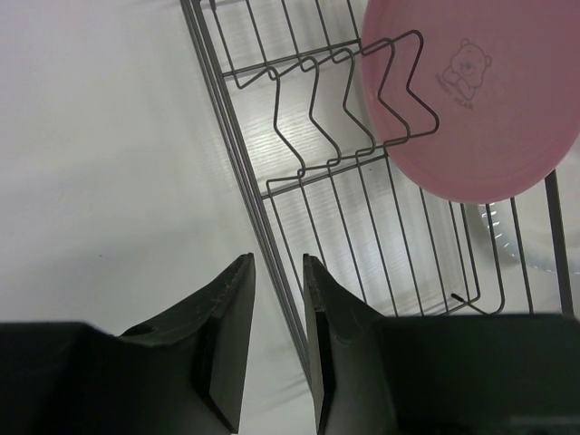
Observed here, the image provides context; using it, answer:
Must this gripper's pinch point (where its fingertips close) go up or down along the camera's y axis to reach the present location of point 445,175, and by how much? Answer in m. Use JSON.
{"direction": "up", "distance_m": 0.053}

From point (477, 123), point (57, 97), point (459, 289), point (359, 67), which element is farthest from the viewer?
point (459, 289)

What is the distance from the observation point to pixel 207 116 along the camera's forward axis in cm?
31.5

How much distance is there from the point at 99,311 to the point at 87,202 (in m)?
0.098

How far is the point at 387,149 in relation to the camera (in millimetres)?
347

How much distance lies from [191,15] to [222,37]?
0.031 metres

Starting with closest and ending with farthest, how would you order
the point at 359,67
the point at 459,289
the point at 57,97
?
the point at 57,97
the point at 359,67
the point at 459,289

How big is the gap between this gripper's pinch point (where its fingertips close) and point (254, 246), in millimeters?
198

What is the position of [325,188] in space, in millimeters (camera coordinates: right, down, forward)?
(32, -30, 354)

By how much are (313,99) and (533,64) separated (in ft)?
0.578

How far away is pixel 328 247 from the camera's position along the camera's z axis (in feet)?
1.196

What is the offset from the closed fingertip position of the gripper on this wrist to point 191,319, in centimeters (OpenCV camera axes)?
(-1.6, 0.4, -6.9)

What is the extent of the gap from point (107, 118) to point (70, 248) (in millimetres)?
115

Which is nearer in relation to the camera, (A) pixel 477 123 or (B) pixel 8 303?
(A) pixel 477 123

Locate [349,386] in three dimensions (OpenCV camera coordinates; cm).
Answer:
(0.9, 2.6, 5.6)

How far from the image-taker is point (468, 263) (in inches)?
16.39

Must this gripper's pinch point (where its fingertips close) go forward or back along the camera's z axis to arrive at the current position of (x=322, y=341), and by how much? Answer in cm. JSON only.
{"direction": "back", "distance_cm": 8.4}

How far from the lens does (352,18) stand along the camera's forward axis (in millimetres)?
332

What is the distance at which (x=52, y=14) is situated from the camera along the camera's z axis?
27.4cm

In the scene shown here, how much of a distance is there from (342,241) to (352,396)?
12.43 inches

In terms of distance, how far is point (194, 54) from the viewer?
30.5 centimetres

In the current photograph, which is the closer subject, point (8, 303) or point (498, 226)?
point (8, 303)

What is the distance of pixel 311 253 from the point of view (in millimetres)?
360

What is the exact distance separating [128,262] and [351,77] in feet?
0.885

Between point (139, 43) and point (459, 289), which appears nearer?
point (139, 43)

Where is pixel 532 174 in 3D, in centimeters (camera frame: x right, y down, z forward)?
(15.4, -2.8, 22.7)

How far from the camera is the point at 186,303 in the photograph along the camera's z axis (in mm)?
93
